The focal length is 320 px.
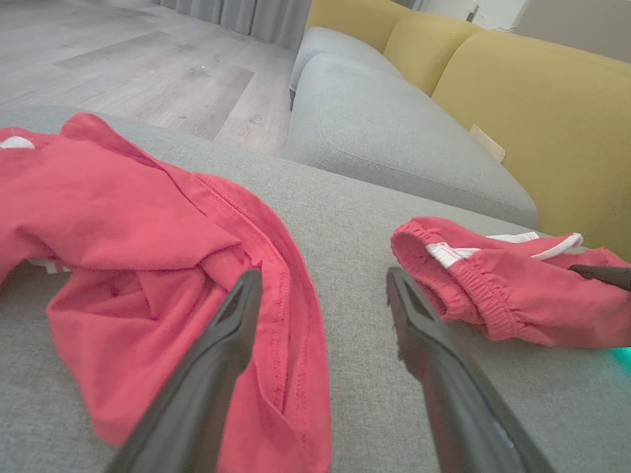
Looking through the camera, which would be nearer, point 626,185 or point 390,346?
point 390,346

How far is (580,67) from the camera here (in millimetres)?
791

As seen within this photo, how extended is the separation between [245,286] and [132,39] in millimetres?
2382

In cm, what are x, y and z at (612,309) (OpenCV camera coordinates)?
(23.4, 5.7, 23.8)

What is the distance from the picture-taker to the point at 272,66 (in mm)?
2441

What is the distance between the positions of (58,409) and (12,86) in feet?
4.70

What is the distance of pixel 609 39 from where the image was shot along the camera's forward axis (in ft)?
3.37

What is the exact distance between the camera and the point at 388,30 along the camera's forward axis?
2.44m

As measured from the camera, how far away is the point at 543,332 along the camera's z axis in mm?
207

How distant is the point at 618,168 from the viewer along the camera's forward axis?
61.5 centimetres

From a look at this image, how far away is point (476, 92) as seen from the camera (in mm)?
1176

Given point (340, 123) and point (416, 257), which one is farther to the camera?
point (340, 123)

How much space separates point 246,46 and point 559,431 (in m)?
3.15

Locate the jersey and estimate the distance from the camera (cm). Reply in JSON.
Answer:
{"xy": [98, 216], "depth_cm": 15.9}

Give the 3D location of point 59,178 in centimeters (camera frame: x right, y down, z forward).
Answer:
(-13.7, -3.1, 17.2)

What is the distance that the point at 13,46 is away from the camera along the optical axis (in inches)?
52.38

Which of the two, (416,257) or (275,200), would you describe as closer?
(416,257)

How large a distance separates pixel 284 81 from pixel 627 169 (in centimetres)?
202.0
